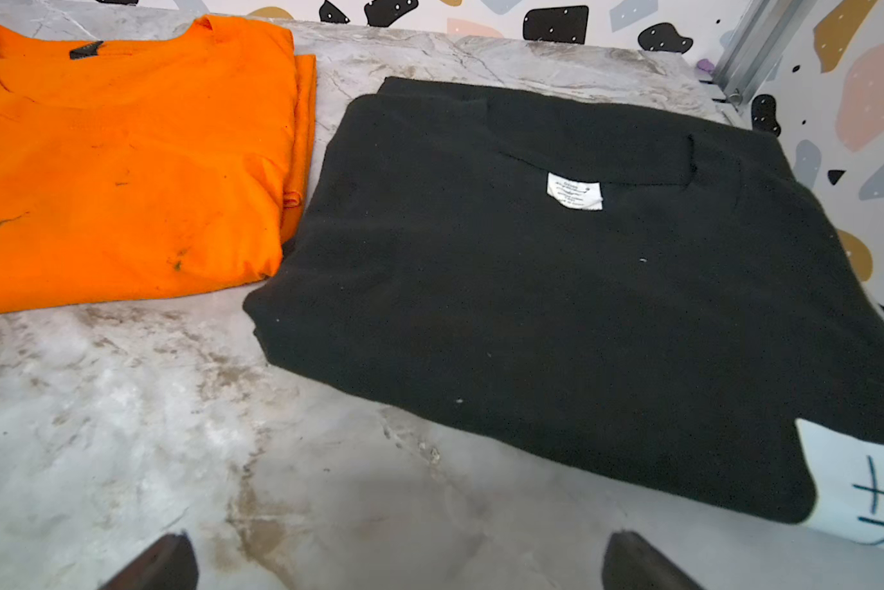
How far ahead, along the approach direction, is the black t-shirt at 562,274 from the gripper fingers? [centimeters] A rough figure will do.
12cm

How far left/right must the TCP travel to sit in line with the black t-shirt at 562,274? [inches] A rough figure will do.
right: 3in

